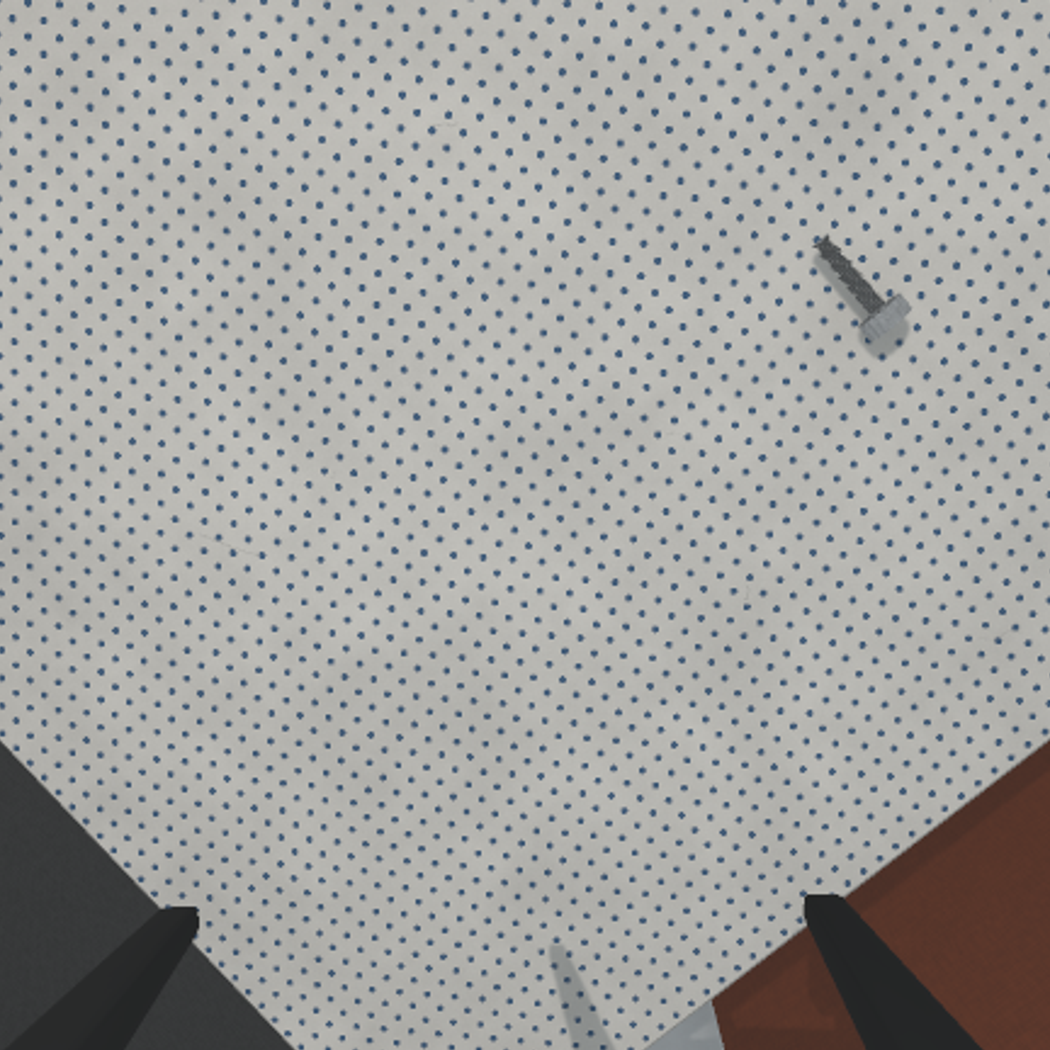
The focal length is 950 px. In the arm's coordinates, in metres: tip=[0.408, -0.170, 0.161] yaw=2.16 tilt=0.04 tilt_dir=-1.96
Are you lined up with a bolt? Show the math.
Bolt: pixel (864, 292)
Going straight down, the gripper lands at: (542, 631)
Offset right in the picture ≈ 0.130 m
Offset up in the picture ≈ 0.133 m
Picture right, in the arm's axes = (cos(yaw), sin(yaw)) = (cos(2.16), sin(2.16)) = (-0.556, 0.831)
Picture up, in the arm's axes = (-sin(yaw), cos(yaw)) = (-0.831, -0.556)
Move = offset right × picture right + offset up × picture up = 0.130 × (-0.556, 0.831) + 0.133 × (-0.831, -0.556) = (-0.183, 0.034) m
Target = tip + move = (0.408, -0.170) + (-0.183, 0.034) = (0.225, -0.136) m
Length of the move = √((-0.183)² + 0.034²) = 0.186 m
Lined up (within 0.02 m)? 0.186 ≥ 0.02, so no
